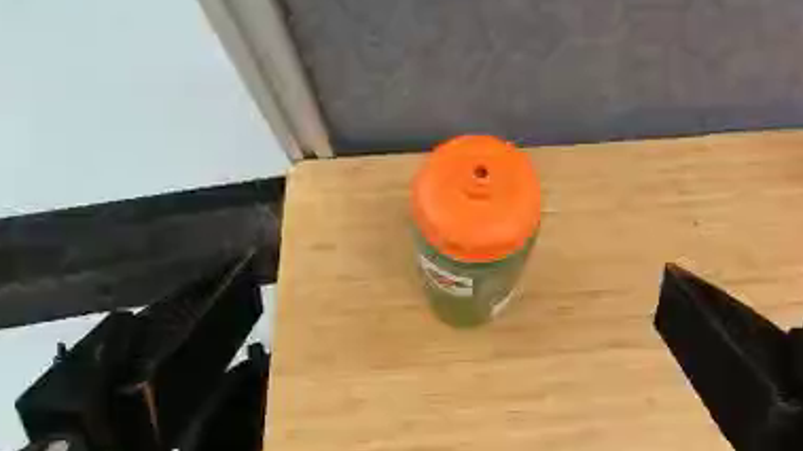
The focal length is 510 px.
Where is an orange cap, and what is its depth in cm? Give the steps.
Pixel: (473, 193)
Endpoints: (412, 199), (539, 199)
Size in pixels = 539 - 412 = 127 px
Real size ~ 6.5 cm
Depth = focal length * real size / size in pixels = 510 * 6.5 / 127 = 26.1 cm
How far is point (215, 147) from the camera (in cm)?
126.1
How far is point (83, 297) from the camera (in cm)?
108.0
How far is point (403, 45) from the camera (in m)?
0.39
